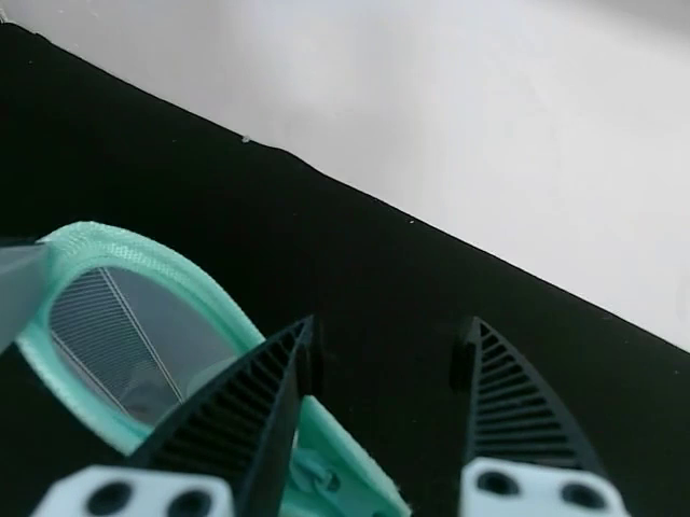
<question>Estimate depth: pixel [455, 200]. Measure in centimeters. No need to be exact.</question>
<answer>36 centimeters</answer>
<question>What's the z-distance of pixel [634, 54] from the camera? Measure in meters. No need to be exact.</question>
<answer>0.24 meters</answer>
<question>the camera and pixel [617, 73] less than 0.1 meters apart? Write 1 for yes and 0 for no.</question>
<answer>0</answer>
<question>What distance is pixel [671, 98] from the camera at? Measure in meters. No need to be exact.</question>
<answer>0.25 meters</answer>
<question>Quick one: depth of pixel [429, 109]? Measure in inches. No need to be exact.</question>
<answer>13 inches</answer>
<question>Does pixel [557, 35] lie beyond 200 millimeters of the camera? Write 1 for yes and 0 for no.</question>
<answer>1</answer>
